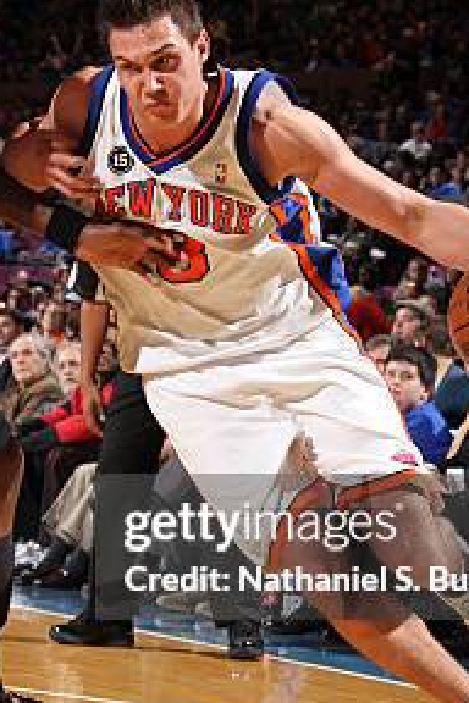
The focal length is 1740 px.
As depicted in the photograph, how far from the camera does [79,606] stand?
753cm

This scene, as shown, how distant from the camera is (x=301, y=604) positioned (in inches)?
269

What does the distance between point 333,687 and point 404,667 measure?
174 cm

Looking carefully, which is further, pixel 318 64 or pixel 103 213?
pixel 318 64

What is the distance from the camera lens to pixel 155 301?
412 cm

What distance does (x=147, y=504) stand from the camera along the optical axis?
22.5ft

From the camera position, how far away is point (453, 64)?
62.7 feet

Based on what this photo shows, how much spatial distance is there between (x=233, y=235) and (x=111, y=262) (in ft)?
1.17

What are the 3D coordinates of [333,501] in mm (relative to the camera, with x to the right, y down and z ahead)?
(226, 344, 3989)

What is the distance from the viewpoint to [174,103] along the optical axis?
13.1 ft

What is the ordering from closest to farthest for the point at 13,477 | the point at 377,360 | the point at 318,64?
1. the point at 13,477
2. the point at 377,360
3. the point at 318,64

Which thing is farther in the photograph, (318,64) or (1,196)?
(318,64)

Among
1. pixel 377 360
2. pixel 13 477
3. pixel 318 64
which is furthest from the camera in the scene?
pixel 318 64

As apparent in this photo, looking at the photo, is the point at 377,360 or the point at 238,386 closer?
the point at 238,386

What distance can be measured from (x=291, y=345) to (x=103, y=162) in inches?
25.1

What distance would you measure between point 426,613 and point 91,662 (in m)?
1.29

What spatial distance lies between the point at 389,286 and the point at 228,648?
20.0ft

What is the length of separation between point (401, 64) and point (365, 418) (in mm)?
15376

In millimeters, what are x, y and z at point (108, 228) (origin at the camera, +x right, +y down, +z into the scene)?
(-279, -273, 3834)

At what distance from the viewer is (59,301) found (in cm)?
1027

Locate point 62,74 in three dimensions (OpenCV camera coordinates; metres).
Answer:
(-2.19, -3.53, 21.97)

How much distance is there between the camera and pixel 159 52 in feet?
13.0

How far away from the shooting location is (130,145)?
4132mm
